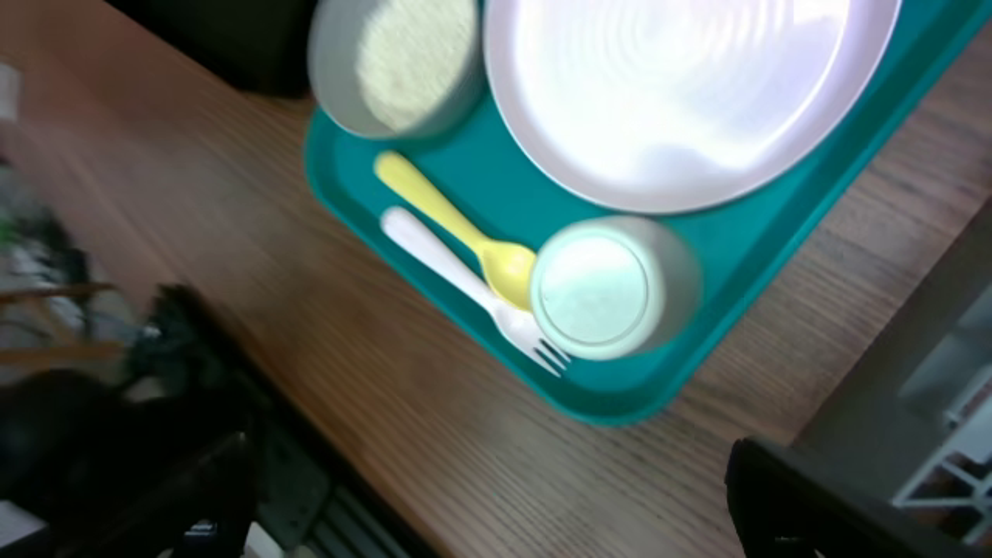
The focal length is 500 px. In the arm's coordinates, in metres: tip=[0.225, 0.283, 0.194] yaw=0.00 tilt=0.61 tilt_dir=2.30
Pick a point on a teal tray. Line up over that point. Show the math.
Teal tray: pixel (746, 234)
Where the gripper would land: (617, 366)
Offset right in the image: about 0.050 m
Offset up in the image: about 0.059 m
Image right, in the arm's axes = (cos(yaw), sin(yaw)) = (cos(0.00), sin(0.00)) = (1.000, 0.000)
Image up, in the arm's axes = (-sin(yaw), cos(yaw)) = (0.000, 1.000)
Move = offset right * image right + offset up * image up = 0.050 * (1.000, 0.000) + 0.059 * (0.000, 1.000) = (0.050, 0.059) m
Target = tip + move = (0.225, 0.283) + (0.050, 0.059) = (0.275, 0.342) m
Distance to move = sqrt(0.050^2 + 0.059^2) = 0.077 m
Already lined up (within 0.02 m)? 0.077 >= 0.02, so no
